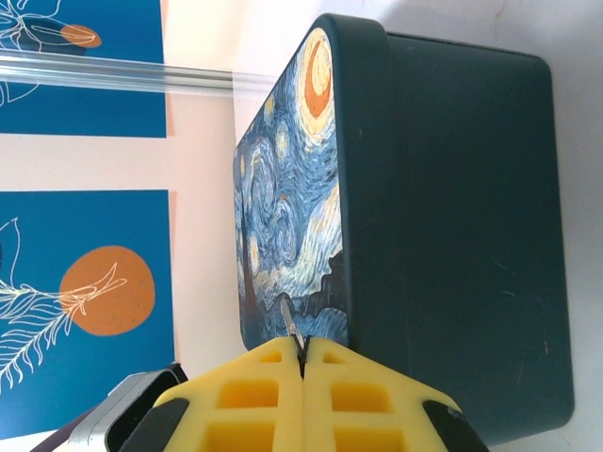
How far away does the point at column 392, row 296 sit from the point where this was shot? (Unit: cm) 9.3
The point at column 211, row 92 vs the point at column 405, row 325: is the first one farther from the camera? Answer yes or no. Yes
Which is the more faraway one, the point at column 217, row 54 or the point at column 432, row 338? point at column 217, row 54
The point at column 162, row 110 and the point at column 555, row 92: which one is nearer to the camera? point at column 555, row 92
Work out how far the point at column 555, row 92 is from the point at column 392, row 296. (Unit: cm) 8.4
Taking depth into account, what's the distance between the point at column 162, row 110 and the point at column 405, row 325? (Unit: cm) 77.3
